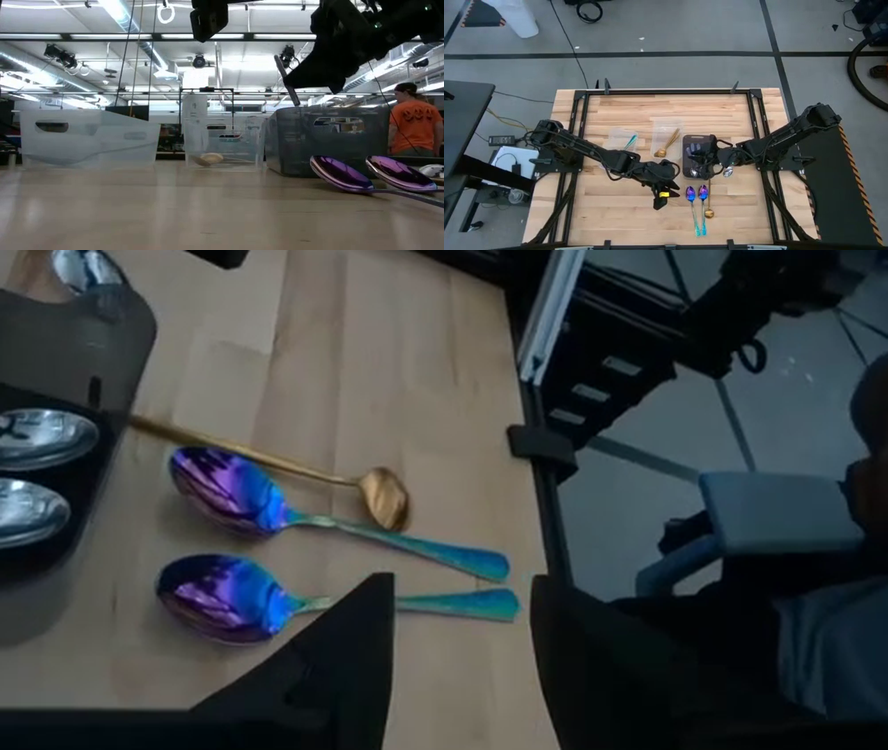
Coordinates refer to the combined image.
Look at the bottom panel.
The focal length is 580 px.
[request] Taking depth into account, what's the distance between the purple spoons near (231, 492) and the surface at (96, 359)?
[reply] 0.106 metres.
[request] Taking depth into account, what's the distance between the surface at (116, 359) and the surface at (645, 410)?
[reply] 2.156 metres.
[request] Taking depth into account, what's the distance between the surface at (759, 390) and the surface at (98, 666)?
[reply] 3.140 metres.
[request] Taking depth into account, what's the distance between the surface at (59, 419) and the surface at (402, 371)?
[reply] 0.218 metres.
